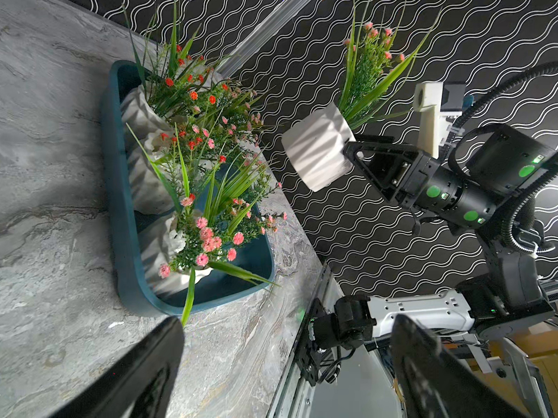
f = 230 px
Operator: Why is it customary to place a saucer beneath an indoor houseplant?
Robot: A saucer catches excess water that drains from the pot and protects the surface beneath it.
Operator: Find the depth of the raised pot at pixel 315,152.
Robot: 291 mm
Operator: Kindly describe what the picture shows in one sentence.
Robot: A robotic arm holds a white pot of artificial-looking flowers above a grey marbled surface, near a blue container holding more flowering plants, with a black background patterned with white wavy lines.
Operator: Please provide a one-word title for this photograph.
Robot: Robotics
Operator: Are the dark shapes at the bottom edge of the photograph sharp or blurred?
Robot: The dark shapes at the bottom edge appear blurred.
